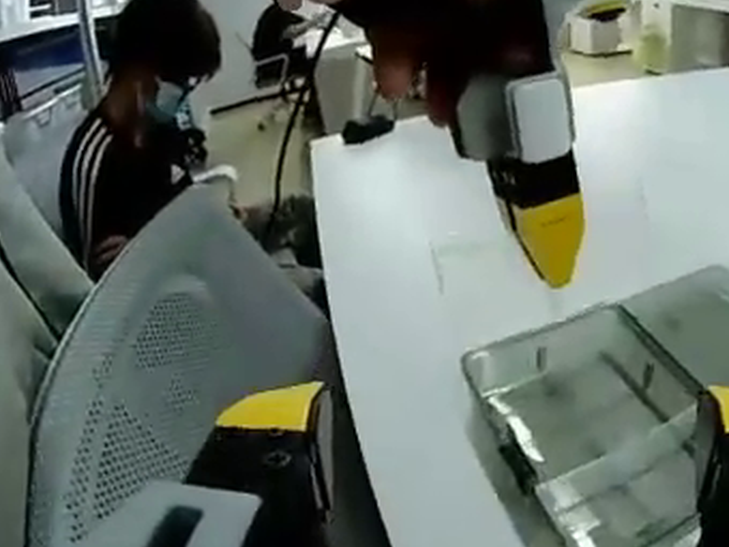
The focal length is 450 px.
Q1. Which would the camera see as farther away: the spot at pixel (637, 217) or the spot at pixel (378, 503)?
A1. the spot at pixel (637, 217)

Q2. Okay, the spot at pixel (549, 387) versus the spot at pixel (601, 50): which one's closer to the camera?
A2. the spot at pixel (549, 387)

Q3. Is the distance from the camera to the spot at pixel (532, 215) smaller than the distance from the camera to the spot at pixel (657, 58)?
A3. yes

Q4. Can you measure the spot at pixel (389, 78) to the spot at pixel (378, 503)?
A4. 24.0 cm

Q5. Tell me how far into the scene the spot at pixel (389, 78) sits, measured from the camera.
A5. 18.8 cm

